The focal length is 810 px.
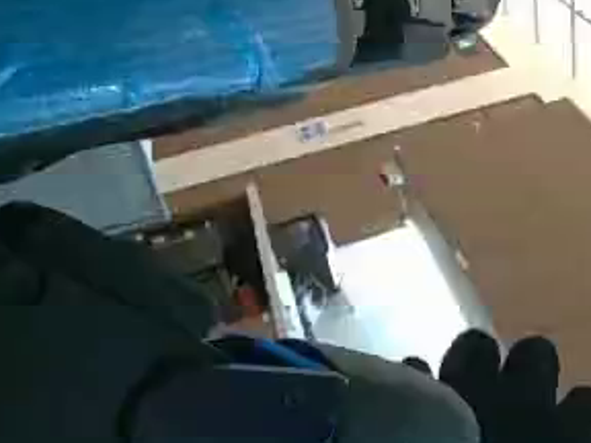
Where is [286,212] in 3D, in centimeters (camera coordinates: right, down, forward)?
(-3.8, -4.2, 384.2)

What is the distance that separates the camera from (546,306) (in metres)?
2.96

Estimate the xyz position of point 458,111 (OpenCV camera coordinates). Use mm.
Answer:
(885, -592, 4319)

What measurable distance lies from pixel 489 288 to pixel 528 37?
2495 mm

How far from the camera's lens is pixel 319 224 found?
357.2cm

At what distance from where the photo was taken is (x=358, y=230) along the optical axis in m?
3.66

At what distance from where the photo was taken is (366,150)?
4146 mm

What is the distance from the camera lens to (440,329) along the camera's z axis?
3125mm

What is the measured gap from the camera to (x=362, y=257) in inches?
139.55

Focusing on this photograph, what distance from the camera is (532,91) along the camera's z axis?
14.431 ft

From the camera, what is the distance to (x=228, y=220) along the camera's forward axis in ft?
11.97

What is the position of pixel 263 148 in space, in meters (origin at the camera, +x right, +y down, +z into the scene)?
(-0.162, -0.385, 4.324)

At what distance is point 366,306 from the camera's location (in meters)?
3.31
